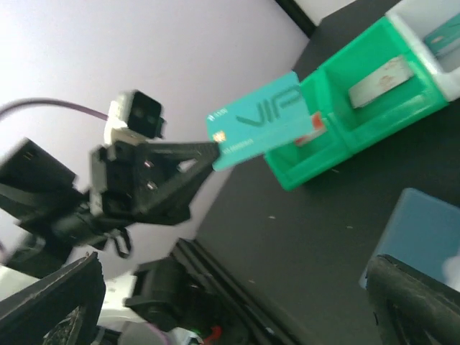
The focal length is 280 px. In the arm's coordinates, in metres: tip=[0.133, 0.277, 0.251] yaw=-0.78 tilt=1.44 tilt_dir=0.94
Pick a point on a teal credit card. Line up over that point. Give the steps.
Teal credit card: at (266, 120)
Where the gripper would land: below the image
Gap right in the image ≈ 0.006 m
Gap up in the image ≈ 0.136 m
Image right, in the arm's axes = (cos(yaw), sin(yaw)) = (cos(-0.78), sin(-0.78)) = (0.711, -0.703)
Image up, in the arm's axes = (-sin(yaw), cos(yaw)) = (0.703, 0.711)
Move = gap right × image right + gap up × image up = 0.006 × (0.711, -0.703) + 0.136 × (0.703, 0.711) = (0.100, 0.092) m
Target = tip + move = (0.133, 0.277) + (0.100, 0.092) = (0.233, 0.369) m
Length of the move = √(0.100² + 0.092²) = 0.136 m
Already lined up (within 0.02 m)? 0.136 ≥ 0.02, so no
